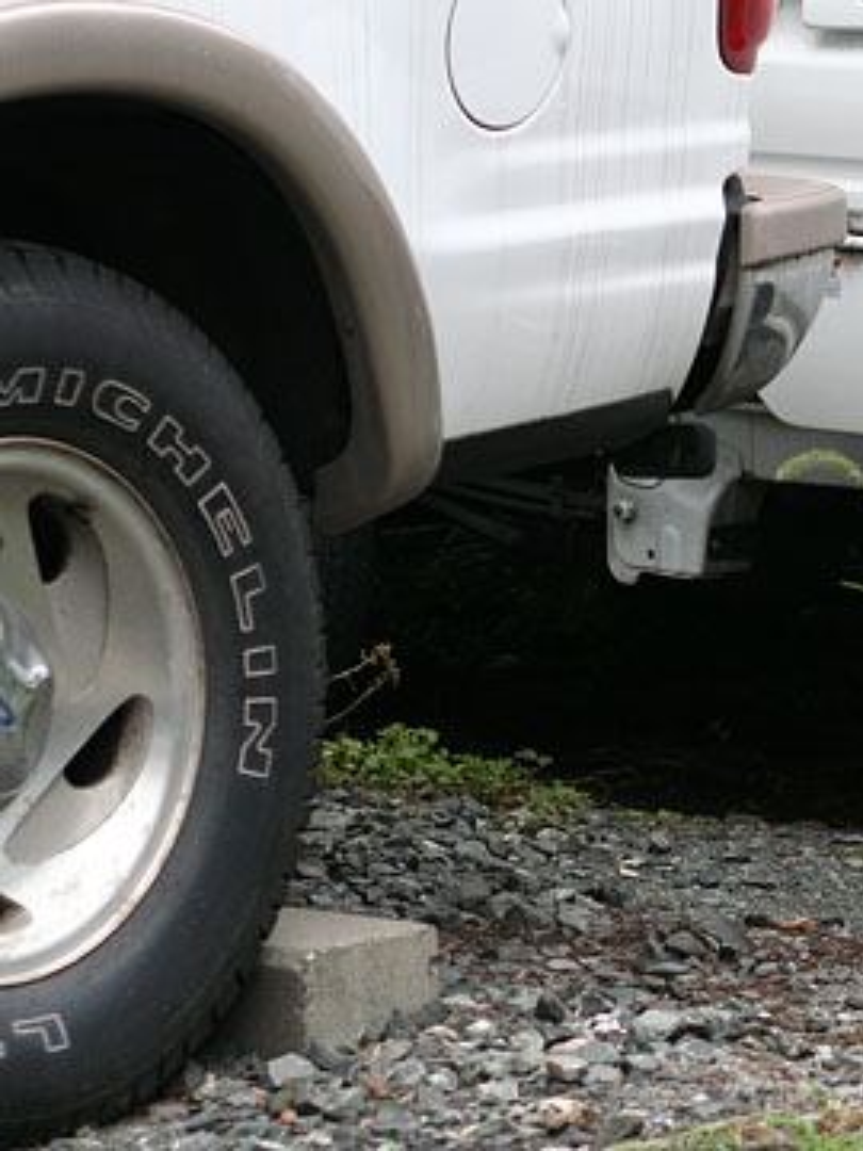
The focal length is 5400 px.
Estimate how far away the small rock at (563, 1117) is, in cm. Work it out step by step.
Endpoints: (536, 1114), (590, 1114)
Physical span ≈ 6.4 cm
Apparent span = 590 − 536 = 54 px
Depth = focal length × physical span / apparent span = 5400 × 6.4 / 54 = 640.0 cm
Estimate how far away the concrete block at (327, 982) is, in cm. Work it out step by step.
Endpoints: (246, 990), (439, 990)
Physical span ≈ 24.7 cm
Apparent span = 439 − 246 = 193 px
Depth = focal length × physical span / apparent span = 5400 × 24.7 / 193 = 691.1 cm
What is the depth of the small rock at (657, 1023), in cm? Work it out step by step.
Endpoints: (631, 1025), (684, 1025)
Physical span ≈ 7.1 cm
Apparent span = 684 − 631 = 53 px
Depth = focal length × physical span / apparent span = 5400 × 7.1 / 53 = 723.4 cm
